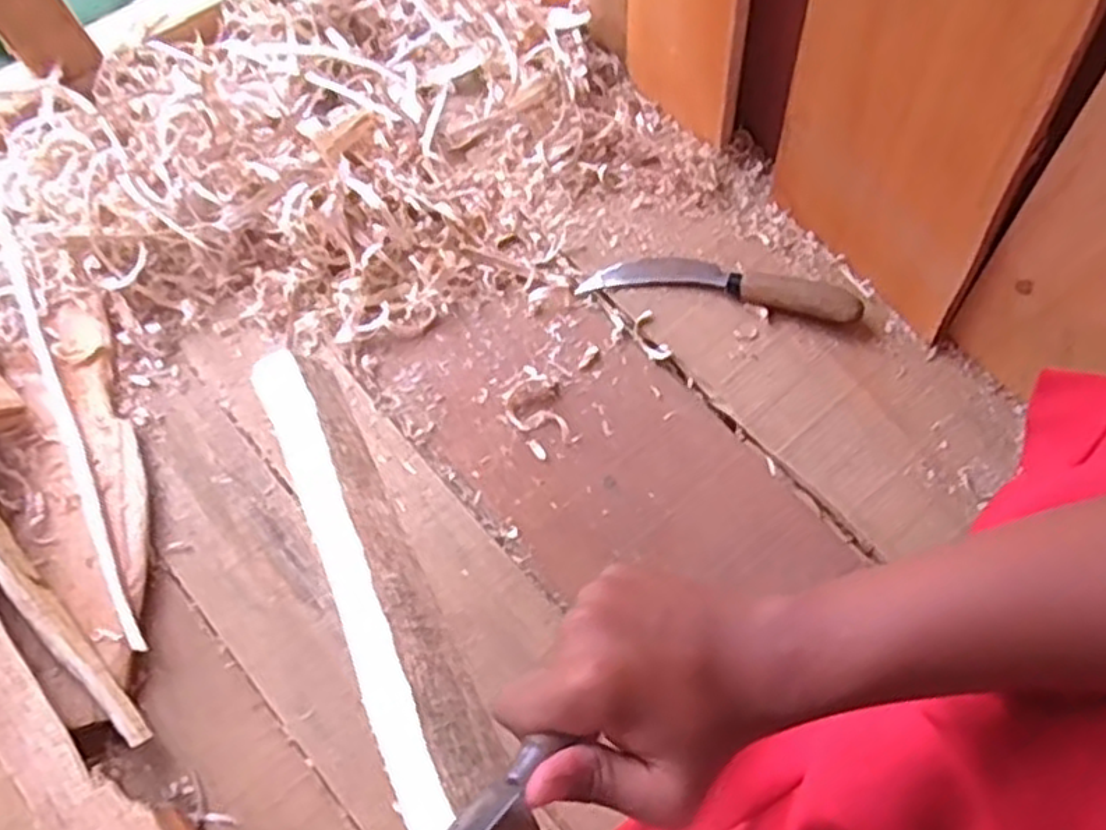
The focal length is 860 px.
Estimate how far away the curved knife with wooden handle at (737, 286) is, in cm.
64.7
